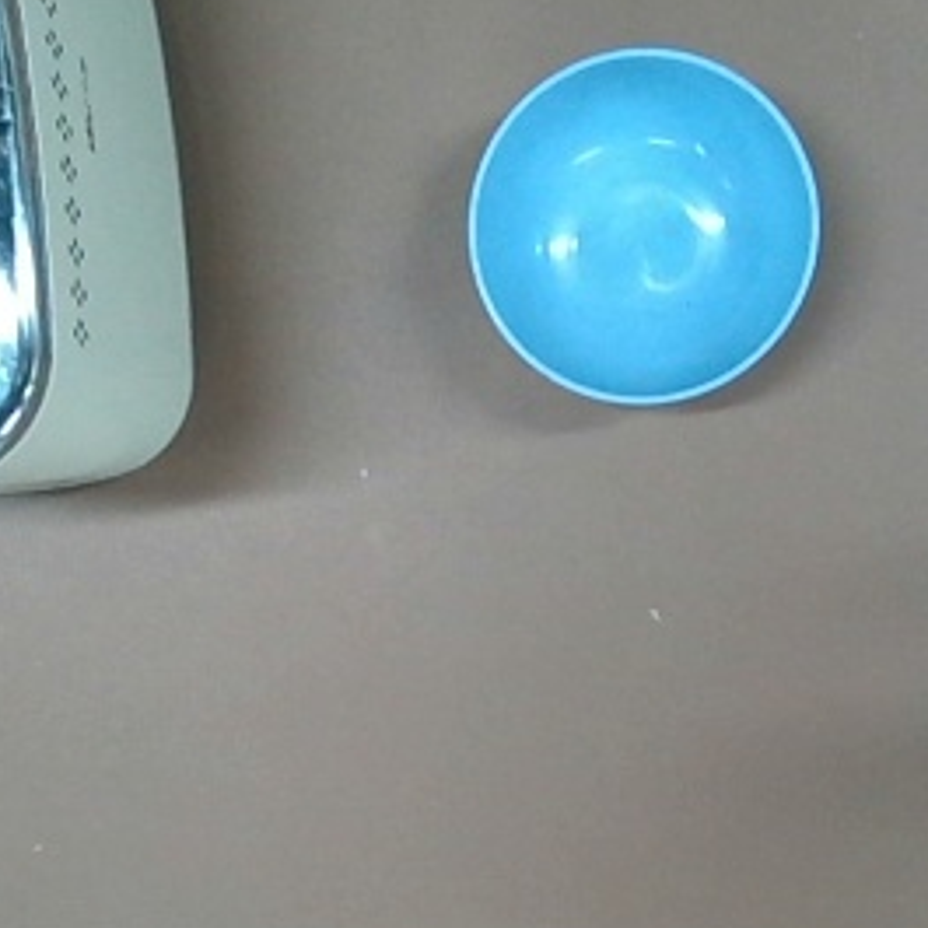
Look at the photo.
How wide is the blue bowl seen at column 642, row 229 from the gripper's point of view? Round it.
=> About 14 cm.
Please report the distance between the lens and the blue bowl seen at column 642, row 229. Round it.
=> About 56 cm.
